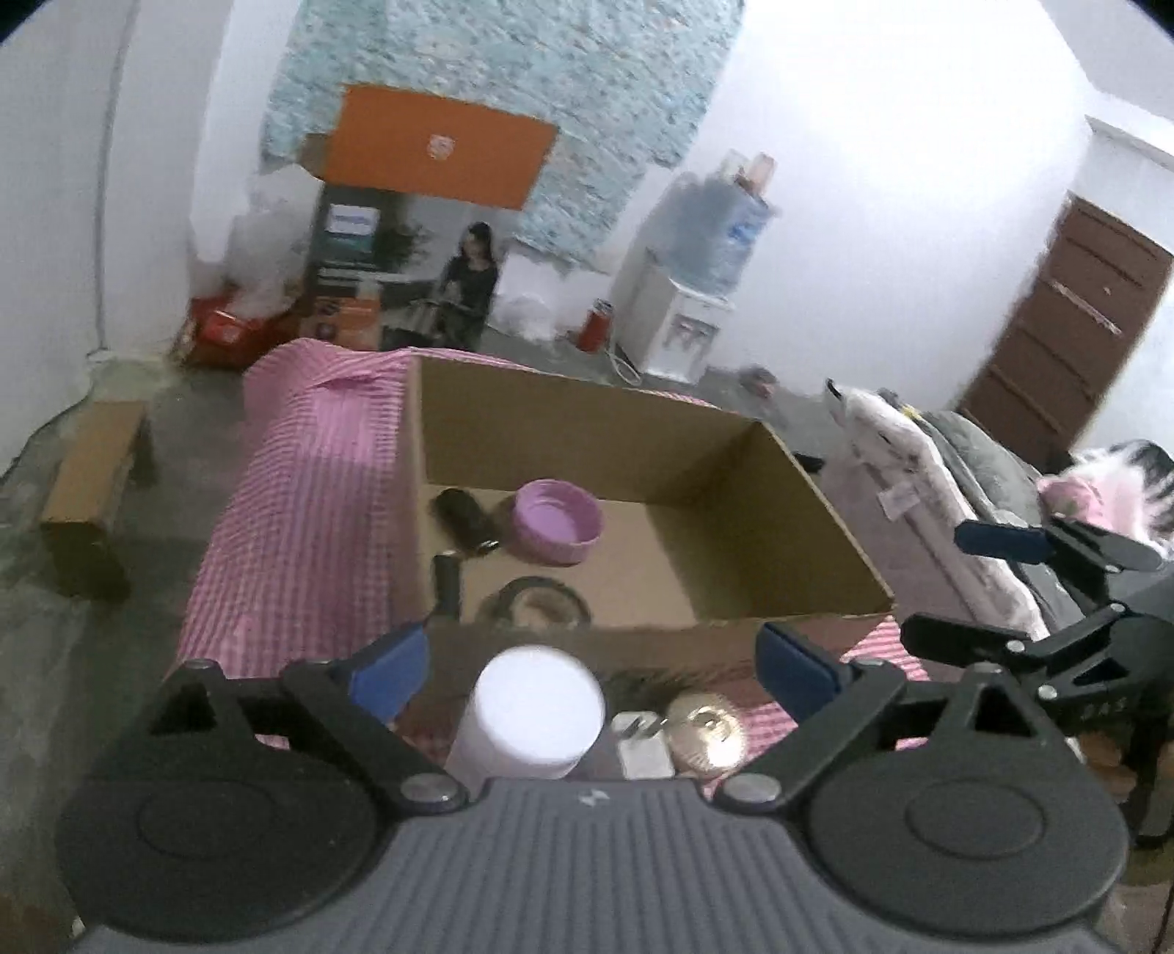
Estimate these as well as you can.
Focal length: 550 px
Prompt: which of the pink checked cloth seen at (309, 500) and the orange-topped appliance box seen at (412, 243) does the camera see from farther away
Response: orange-topped appliance box

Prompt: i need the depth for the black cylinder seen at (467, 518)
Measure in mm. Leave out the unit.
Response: 405

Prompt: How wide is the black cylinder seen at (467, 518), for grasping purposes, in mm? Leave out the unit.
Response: 35

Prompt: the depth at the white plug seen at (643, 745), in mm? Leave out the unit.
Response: 278

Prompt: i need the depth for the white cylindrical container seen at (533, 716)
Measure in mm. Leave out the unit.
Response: 205

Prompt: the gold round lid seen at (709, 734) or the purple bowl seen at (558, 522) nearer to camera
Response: gold round lid

